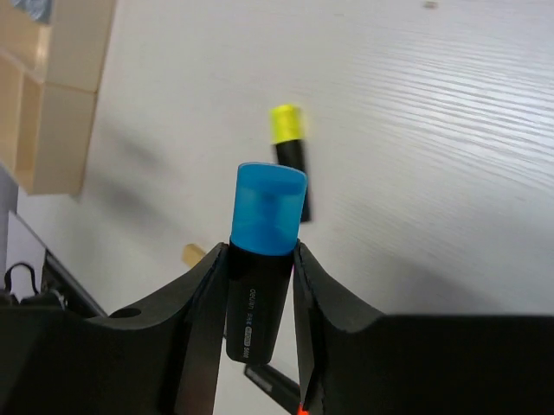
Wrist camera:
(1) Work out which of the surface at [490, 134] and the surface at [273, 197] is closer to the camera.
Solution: It's the surface at [273, 197].
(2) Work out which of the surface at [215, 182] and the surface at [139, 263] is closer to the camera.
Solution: It's the surface at [215, 182].
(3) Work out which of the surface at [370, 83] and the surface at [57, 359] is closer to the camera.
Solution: It's the surface at [57, 359].
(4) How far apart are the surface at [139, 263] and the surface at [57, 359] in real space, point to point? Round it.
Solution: Straight line: 47 cm.
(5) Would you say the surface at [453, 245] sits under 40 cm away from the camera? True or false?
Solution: True
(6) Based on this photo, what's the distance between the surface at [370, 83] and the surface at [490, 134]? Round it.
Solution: About 10 cm, straight-line.
